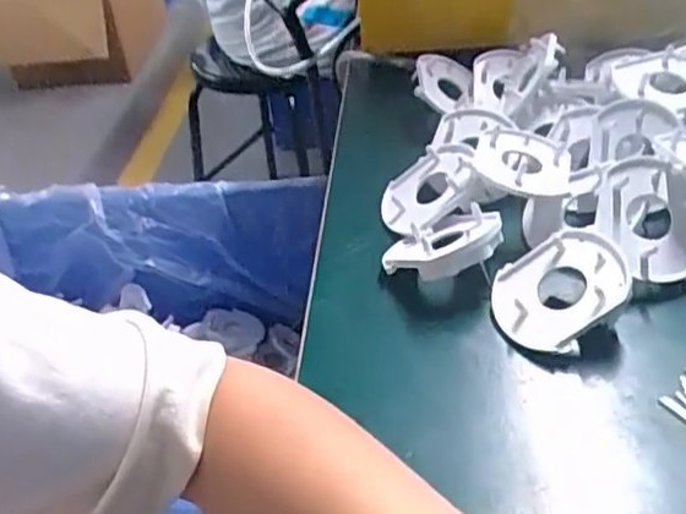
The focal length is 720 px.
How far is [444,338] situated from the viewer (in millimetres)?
396

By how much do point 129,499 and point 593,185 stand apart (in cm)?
31.3

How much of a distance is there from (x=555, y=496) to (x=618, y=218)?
0.164 metres

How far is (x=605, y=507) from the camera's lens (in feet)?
0.969

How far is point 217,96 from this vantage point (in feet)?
4.882

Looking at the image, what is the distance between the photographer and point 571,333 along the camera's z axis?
1.183ft

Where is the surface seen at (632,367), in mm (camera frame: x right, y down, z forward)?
(143, 55, 357)

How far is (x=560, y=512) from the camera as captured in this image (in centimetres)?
29.8

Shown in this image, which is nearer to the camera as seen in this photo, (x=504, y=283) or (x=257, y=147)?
(x=504, y=283)

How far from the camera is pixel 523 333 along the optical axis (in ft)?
1.225

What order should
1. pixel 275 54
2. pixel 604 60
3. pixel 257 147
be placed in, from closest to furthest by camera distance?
pixel 604 60, pixel 275 54, pixel 257 147

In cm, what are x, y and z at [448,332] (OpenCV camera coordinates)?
(5.8, 4.2, 39.8)

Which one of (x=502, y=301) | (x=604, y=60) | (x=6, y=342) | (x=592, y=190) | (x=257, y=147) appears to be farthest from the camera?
(x=257, y=147)

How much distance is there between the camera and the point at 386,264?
0.418 metres

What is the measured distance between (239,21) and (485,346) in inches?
40.61

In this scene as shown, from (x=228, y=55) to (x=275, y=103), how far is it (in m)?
0.131

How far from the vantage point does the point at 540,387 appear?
0.352 m

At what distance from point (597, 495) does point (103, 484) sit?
197mm

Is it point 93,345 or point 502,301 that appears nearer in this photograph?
point 93,345

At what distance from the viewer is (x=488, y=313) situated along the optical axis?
0.391 m

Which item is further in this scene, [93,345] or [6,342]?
[93,345]

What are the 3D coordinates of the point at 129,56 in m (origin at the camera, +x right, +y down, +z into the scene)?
(-0.777, -0.728, 2.604)

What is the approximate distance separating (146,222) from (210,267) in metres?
0.088
